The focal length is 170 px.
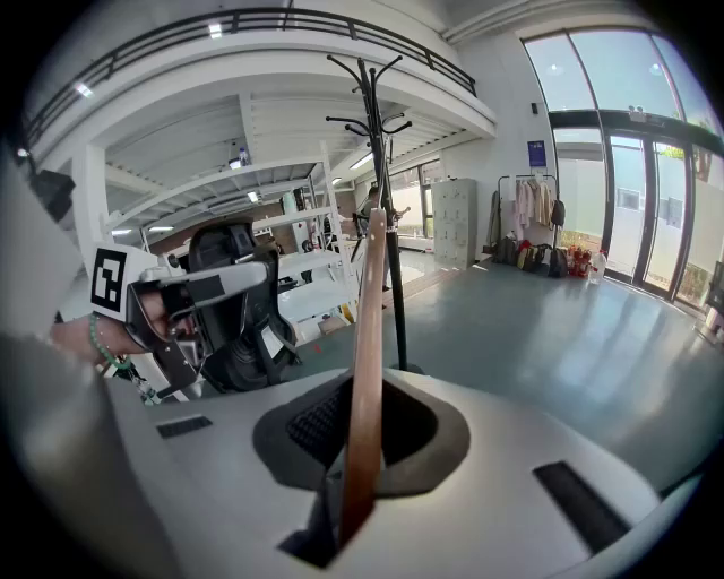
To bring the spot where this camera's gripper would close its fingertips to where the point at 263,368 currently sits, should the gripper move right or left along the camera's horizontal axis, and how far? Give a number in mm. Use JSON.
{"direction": "left", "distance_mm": 509}

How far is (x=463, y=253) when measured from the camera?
330.3cm

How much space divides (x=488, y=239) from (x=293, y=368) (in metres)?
3.896

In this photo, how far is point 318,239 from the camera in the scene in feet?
6.260

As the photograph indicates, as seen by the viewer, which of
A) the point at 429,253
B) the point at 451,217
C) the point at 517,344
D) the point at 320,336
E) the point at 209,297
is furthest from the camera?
the point at 429,253

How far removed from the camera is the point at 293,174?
1455mm

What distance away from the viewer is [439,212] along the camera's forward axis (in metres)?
3.477

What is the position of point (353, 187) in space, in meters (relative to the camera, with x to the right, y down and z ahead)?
(-0.357, -3.379, 5.345)

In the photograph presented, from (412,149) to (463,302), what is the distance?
427.5cm

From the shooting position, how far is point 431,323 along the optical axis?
157.9 cm

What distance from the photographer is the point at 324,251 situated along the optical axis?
1761mm

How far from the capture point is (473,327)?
4.607 ft

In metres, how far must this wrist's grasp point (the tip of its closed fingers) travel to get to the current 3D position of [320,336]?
1.801

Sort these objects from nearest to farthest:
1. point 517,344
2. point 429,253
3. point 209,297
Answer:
point 209,297, point 517,344, point 429,253

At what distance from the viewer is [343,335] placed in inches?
64.74

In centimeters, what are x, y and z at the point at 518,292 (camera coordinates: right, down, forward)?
(197.1, 8.0, 173.8)

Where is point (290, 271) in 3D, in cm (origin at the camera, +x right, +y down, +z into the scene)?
(-60.2, -11.5, 132.5)

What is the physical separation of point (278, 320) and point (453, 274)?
2.722 m

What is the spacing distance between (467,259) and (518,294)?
1.720m

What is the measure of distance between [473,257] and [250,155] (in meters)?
4.672

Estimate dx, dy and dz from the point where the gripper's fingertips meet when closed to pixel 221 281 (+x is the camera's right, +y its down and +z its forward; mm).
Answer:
(-126, -58, 26)

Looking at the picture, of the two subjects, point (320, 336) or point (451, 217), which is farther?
point (451, 217)

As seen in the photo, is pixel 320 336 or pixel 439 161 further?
pixel 439 161

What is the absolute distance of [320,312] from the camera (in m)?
1.523

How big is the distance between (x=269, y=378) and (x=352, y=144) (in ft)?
13.340

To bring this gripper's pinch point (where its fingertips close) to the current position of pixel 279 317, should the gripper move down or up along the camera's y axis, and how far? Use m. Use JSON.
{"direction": "down", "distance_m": 0.134}

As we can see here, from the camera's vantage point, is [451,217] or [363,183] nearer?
[451,217]
